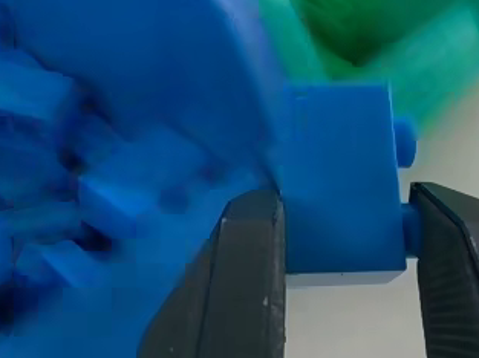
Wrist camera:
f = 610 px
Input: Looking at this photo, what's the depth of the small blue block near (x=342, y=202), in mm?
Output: Roughly 95mm.
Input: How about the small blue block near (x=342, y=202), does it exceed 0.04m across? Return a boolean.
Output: False
